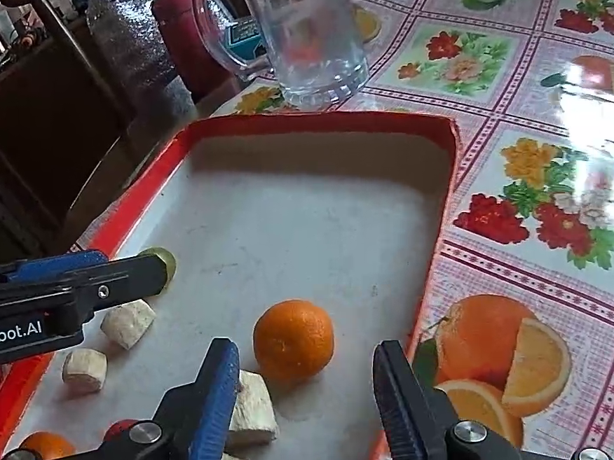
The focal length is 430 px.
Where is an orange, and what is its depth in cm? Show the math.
Pixel: (291, 337)
Opposite edges: (253, 340), (333, 340)
Span in pixels = 333 − 253 = 80 px
Real span ≈ 3.5 cm
Distance = focal length × real span / span in pixels = 430 × 3.5 / 80 = 18.8 cm
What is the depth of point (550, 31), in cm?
30.0
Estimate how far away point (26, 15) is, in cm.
102.3
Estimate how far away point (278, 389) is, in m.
0.189
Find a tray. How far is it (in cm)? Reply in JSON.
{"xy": [326, 211], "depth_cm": 25.3}
